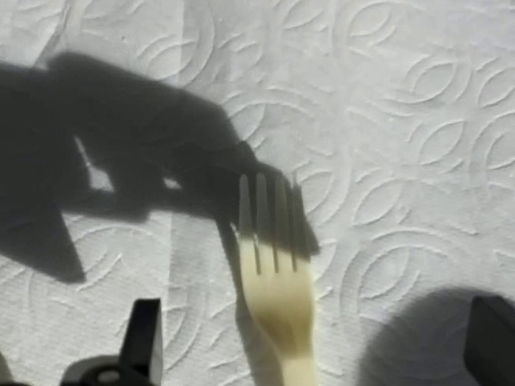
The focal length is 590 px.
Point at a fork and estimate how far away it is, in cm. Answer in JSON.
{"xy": [271, 242], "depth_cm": 20.1}
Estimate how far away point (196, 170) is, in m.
0.21
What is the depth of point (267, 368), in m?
0.19
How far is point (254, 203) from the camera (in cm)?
20.6
